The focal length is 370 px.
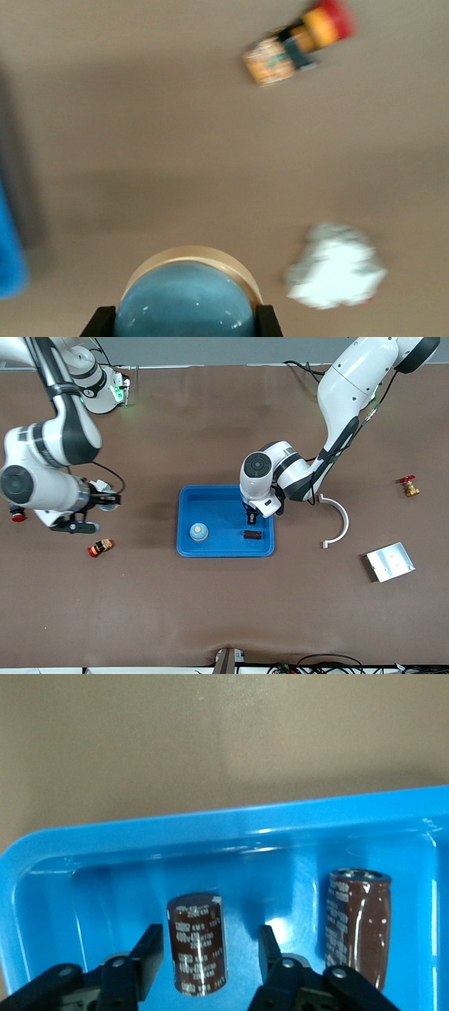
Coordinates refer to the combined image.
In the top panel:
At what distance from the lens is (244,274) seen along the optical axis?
0.151 meters

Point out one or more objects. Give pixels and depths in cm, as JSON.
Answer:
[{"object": "blue bell", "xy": [183, 315], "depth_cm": 12.6}]

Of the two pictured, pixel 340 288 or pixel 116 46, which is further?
pixel 340 288

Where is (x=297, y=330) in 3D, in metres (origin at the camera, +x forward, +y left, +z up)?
(0.417, -0.085, -0.188)

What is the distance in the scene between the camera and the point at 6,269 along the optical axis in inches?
14.55

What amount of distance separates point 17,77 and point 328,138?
0.283 metres

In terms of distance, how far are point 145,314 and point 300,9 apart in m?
0.264

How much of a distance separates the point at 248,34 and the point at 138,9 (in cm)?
9.2

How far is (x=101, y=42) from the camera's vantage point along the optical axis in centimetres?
30.9

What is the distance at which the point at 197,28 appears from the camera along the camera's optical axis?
0.305 metres

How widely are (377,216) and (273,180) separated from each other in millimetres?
111

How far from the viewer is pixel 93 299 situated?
40.3 cm

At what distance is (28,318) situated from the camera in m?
0.414

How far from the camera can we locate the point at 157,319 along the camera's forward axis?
0.126 meters

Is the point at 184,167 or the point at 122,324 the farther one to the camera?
the point at 184,167

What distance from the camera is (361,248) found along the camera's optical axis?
34.2 cm

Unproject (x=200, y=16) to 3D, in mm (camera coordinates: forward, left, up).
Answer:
(302, 19, 123)

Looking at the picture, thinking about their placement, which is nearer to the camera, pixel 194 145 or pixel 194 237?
pixel 194 145
